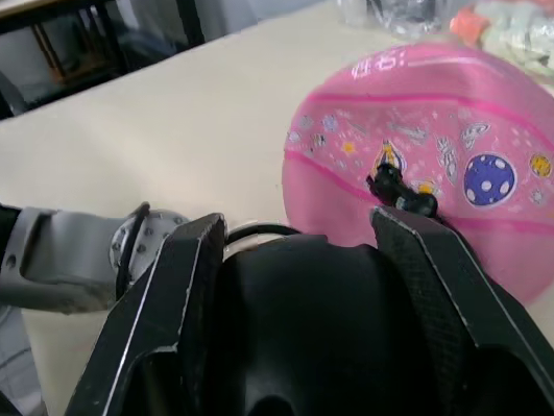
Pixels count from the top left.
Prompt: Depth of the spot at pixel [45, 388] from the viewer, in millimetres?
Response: The depth is 285 mm.

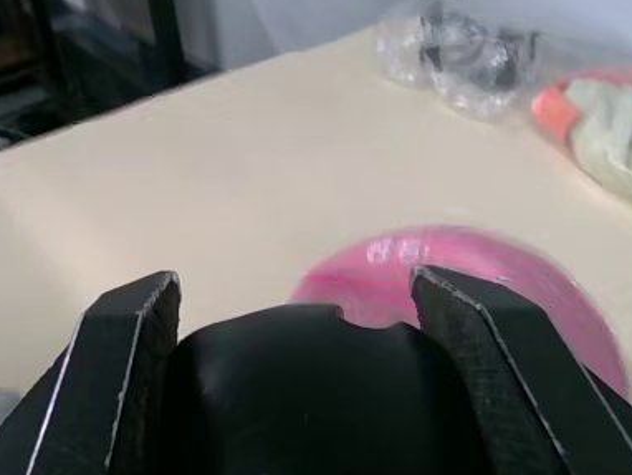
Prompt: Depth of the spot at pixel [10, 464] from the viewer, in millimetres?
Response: The depth is 57 mm.

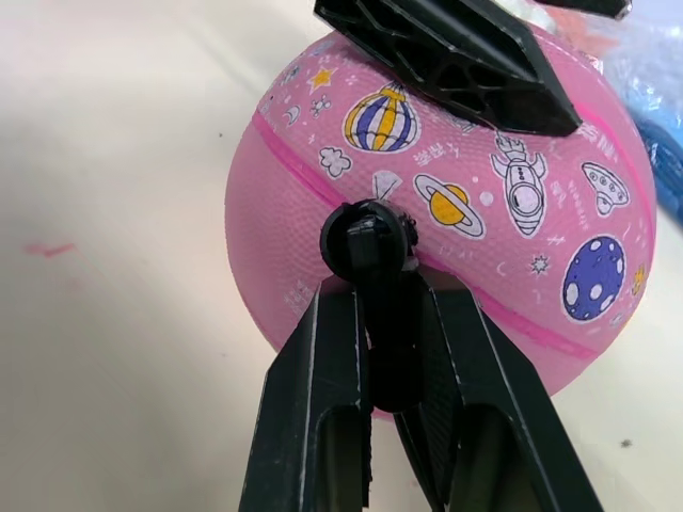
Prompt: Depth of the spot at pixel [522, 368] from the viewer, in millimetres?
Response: The depth is 64 mm.

